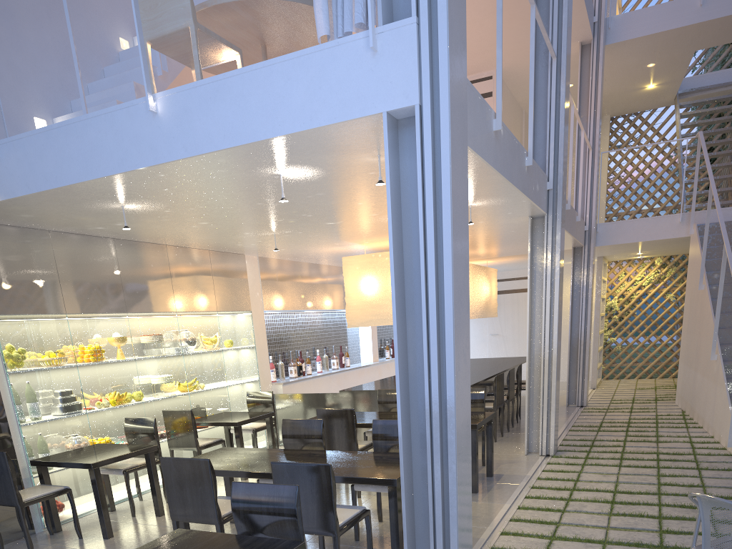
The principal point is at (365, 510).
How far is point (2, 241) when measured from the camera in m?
2.30

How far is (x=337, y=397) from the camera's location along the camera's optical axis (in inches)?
149

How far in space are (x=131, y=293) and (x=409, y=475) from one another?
2022mm

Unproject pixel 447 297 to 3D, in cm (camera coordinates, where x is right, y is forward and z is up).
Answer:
(20, 142, 52)

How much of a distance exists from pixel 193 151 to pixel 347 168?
48 cm

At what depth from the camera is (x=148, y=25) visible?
1.69 metres

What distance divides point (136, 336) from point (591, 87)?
371 cm

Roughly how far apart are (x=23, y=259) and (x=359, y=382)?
3023 mm

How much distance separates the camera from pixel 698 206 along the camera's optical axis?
464cm

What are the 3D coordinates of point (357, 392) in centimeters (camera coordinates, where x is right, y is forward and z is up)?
(-5, 371, 75)

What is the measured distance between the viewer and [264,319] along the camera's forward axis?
13.5 feet

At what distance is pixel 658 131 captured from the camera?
5.75 metres

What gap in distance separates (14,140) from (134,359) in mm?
1173

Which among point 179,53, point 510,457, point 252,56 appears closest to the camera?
point 179,53

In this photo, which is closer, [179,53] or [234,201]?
[179,53]

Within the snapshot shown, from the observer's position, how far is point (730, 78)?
5.25 m

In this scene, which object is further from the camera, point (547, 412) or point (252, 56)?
point (547, 412)

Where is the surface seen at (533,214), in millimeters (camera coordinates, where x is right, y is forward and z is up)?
(832, 2919, 1470)

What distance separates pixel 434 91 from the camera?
52.0 inches

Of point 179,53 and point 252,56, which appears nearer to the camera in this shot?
point 179,53

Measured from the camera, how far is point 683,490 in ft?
8.27

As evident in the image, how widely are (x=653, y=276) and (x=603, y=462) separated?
4.27m

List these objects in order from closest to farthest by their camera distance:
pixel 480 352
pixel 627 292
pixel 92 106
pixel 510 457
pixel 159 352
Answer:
pixel 92 106 < pixel 159 352 < pixel 510 457 < pixel 627 292 < pixel 480 352
